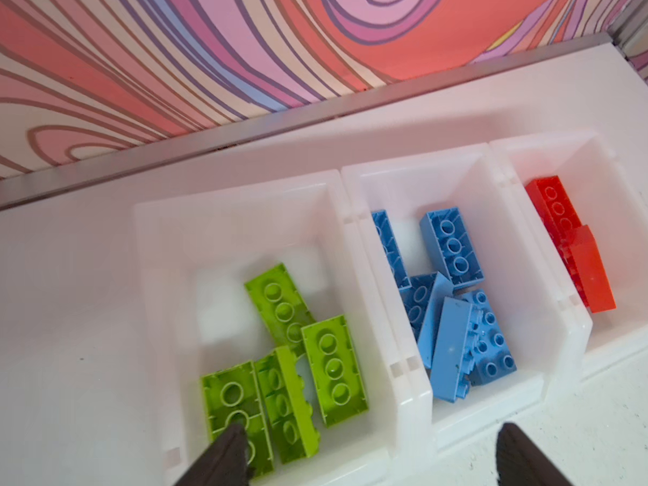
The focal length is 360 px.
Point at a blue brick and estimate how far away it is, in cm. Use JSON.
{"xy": [453, 257], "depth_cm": 30.5}
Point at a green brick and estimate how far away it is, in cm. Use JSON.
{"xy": [327, 337], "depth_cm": 25.3}
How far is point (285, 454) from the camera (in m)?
0.223
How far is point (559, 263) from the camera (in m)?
0.250
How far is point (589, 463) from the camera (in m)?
0.284
